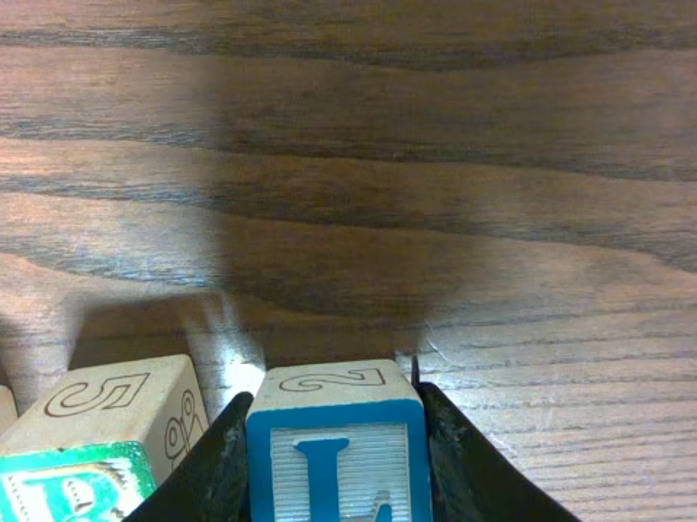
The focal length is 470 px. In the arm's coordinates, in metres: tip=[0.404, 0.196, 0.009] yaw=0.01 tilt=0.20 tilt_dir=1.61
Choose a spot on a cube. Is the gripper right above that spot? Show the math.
Cube: at (336, 415)
Going straight down, the gripper lands at: (325, 431)
Gap right in the image ≈ 0.002 m
Gap up in the image ≈ 0.011 m
Image right, in the arm's axes = (cos(yaw), sin(yaw)) = (cos(0.01), sin(0.01)) = (1.000, 0.010)
Image up, in the arm's axes = (-sin(yaw), cos(yaw)) = (-0.010, 1.000)
Move = gap right × image right + gap up × image up = 0.002 × (1.000, 0.010) + 0.011 × (-0.010, 1.000) = (0.002, 0.011) m
Target = tip + move = (0.404, 0.196) + (0.002, 0.011) = (0.406, 0.207) m
Length of the move = √(0.002² + 0.011²) = 0.011 m
Lined up (within 0.02 m)? 0.011 < 0.02, so yes
